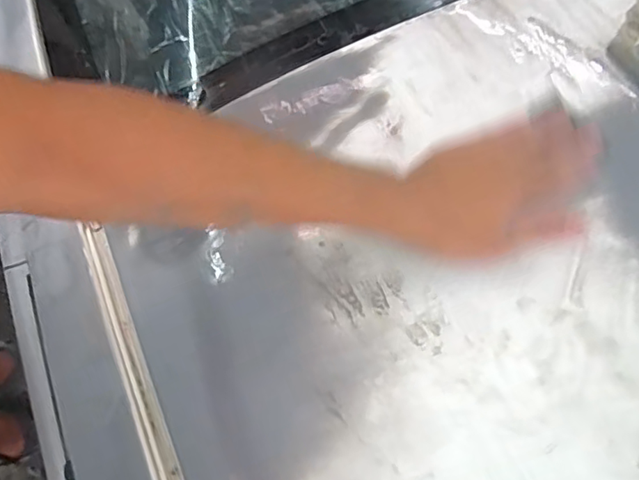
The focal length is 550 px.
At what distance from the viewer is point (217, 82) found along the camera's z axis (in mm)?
554

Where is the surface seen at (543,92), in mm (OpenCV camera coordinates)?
(192, -127, 481)

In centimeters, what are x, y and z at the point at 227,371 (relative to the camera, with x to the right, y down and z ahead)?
(-7.3, 10.5, 43.9)

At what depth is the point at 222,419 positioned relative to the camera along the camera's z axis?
1.399 ft

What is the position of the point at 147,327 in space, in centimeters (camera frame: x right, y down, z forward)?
(-14.3, 7.3, 46.0)

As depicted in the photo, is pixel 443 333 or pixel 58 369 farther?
pixel 58 369

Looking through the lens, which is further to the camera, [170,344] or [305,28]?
[305,28]

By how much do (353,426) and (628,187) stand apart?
0.933 ft

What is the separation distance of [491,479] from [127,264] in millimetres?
331

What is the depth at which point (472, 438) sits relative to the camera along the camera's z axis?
1.276ft

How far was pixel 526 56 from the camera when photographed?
1.650 ft

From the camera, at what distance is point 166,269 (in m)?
0.47

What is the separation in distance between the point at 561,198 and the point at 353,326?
19.0 cm

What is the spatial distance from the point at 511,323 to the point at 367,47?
0.29 m

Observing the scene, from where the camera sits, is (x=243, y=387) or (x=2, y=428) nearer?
(x=243, y=387)

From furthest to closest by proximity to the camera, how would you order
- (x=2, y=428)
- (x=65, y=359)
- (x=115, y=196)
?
(x=2, y=428)
(x=65, y=359)
(x=115, y=196)

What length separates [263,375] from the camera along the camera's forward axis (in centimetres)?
43.3

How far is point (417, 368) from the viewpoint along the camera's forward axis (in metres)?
0.41

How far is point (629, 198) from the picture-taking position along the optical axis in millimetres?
439

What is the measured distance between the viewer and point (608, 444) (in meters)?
0.38

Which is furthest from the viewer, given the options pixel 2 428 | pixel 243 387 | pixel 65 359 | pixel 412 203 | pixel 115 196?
pixel 2 428

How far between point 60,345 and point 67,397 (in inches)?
1.82

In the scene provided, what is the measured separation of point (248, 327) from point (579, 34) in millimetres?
392
